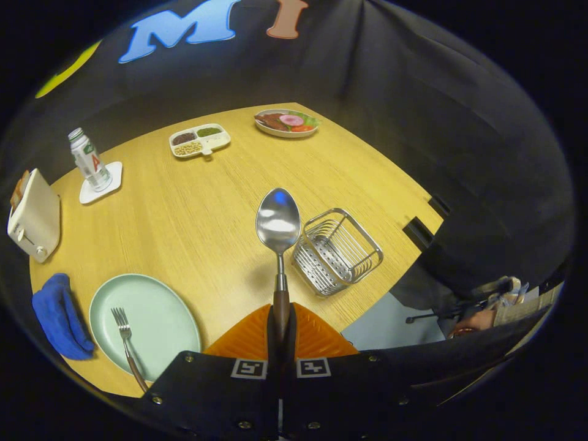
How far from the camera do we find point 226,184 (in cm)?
38.1

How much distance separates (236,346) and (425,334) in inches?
57.51

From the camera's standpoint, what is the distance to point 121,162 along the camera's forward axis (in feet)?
1.258

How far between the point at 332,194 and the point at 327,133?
348 mm

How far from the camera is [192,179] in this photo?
375mm

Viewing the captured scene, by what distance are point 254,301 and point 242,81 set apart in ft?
2.550

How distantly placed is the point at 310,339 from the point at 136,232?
0.345 m

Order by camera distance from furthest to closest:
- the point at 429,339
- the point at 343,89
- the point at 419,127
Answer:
the point at 429,339 → the point at 343,89 → the point at 419,127

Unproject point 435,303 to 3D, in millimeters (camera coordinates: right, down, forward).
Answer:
(1028, 660, 1051)

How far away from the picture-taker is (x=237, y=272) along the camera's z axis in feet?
0.879

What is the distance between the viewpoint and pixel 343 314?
0.248m

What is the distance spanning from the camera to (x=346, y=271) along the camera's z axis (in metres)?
0.281

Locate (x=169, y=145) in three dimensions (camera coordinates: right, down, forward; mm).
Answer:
(-347, -249, 451)

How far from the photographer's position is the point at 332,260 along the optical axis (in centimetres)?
29.0

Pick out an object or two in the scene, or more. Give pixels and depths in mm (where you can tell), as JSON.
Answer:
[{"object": "wood table", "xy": [182, 208], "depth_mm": 325}, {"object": "fork", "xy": [128, 347]}, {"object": "cream toaster", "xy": [33, 216]}, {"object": "pale green plate", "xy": [145, 321], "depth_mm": 184}, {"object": "small bottle", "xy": [89, 160]}, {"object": "white coaster", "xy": [105, 191]}]

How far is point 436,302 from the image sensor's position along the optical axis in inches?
41.58

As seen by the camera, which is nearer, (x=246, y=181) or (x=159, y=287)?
(x=159, y=287)

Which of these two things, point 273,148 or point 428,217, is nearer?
point 428,217
